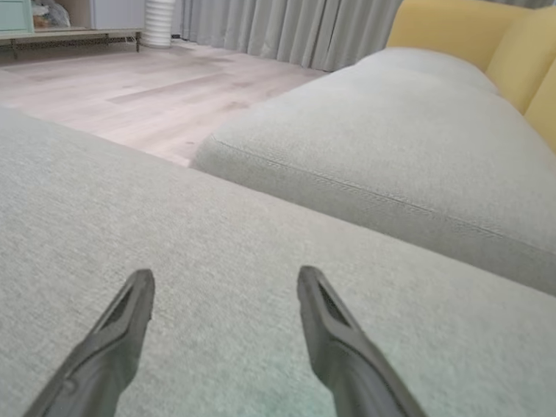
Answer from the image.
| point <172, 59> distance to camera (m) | 2.76 |
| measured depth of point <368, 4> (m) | 3.22 |
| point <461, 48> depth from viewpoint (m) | 2.42 |
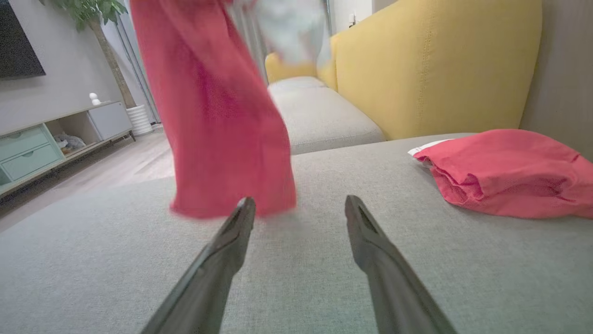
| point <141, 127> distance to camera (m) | 2.97 |
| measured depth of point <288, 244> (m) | 0.24 |
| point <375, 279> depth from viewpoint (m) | 0.07 |
